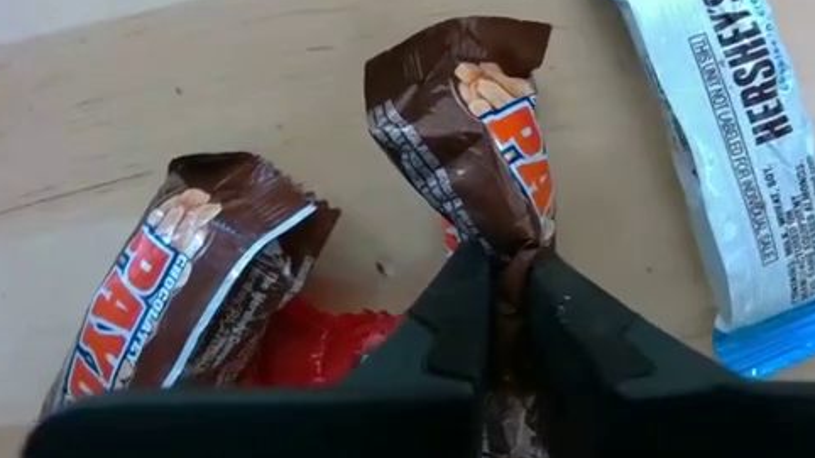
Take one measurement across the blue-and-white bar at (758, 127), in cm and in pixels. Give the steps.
Physical size ≈ 2.7 cm
Endpoints: (673, 157), (807, 110)
Apparent size = √((807 - 673)² + (157 - 110)²) = 142 px
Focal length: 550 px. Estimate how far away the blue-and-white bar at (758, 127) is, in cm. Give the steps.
Depth = focal length · physical size / apparent size = 550 · 2.7 / 142 = 10.5 cm
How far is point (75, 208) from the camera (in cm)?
12.5
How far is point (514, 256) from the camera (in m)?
0.097
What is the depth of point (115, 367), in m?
0.094
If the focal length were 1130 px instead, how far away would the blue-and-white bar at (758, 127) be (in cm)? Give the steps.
Depth = focal length · physical size / apparent size = 1130 · 2.7 / 142 = 21.5 cm
